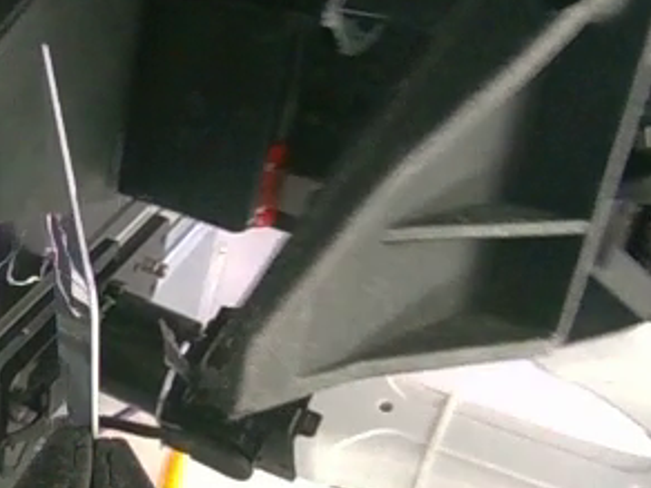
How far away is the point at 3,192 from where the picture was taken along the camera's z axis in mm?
201

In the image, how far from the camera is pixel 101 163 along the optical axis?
0.726 ft

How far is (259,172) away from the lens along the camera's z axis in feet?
0.713

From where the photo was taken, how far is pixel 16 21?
185mm

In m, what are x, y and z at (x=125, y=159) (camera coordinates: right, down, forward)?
(-0.047, -0.020, 0.226)

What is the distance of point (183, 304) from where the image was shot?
72.4cm

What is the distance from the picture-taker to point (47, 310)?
491 mm

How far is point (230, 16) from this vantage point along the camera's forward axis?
210mm

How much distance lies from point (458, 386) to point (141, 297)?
189mm

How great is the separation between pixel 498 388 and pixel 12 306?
246mm

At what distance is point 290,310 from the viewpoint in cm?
13.8

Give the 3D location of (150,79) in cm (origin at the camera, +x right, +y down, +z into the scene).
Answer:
(-4.0, -3.7, 21.9)

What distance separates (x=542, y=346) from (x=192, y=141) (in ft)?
0.286

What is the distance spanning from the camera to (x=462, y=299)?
7.24 inches

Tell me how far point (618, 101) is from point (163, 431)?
41.3 cm

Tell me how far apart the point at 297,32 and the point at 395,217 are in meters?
0.069

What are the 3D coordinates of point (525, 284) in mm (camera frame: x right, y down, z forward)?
(35, 8, 187)

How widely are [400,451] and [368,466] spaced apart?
18mm
